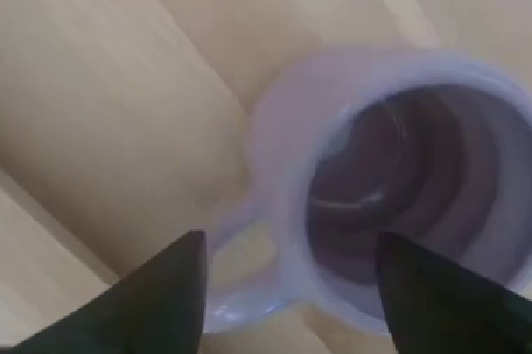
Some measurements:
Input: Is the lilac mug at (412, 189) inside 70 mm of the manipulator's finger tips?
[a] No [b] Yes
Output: a
